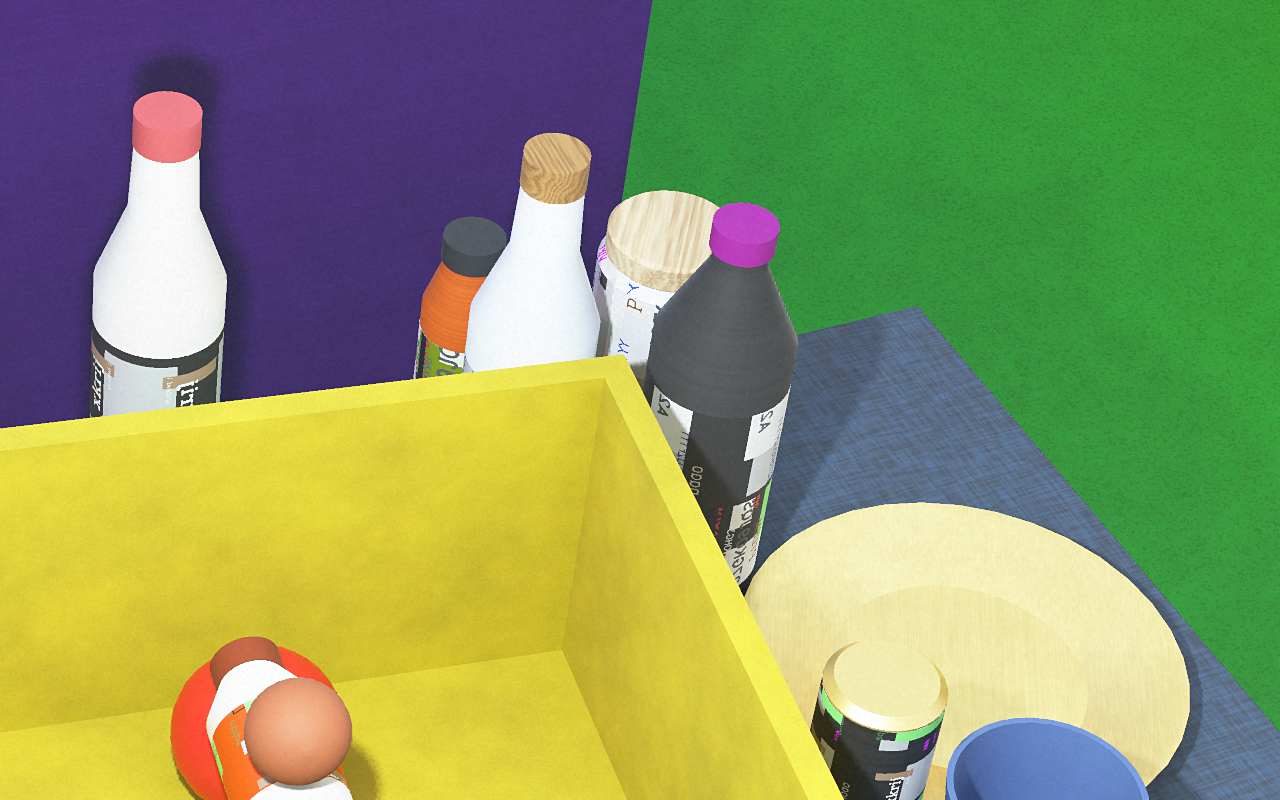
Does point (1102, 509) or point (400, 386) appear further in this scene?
point (1102, 509)

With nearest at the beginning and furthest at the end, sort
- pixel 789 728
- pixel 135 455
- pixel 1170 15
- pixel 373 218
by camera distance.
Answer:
pixel 789 728
pixel 135 455
pixel 373 218
pixel 1170 15

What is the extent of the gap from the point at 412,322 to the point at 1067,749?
0.761 meters

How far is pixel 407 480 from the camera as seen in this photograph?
1497mm

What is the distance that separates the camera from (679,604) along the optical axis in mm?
1435

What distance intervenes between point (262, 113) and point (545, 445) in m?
0.532

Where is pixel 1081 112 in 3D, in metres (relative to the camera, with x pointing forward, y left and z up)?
(3.312, -0.426, 0.277)

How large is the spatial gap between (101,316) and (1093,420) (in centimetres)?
154.4

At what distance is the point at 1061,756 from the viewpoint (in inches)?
58.66

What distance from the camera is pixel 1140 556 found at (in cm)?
283.2

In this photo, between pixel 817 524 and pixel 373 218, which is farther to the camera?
pixel 373 218

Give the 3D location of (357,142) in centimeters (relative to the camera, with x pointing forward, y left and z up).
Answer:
(202.6, 16.7, 15.2)

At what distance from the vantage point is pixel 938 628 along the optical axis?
164.6cm

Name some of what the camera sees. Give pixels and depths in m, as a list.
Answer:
- plate (979, 624): 1.652 m

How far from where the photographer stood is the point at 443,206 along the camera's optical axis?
2.093m

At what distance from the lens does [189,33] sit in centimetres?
191.5

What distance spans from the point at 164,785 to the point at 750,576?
30.7 centimetres

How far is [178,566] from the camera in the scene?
148.6cm
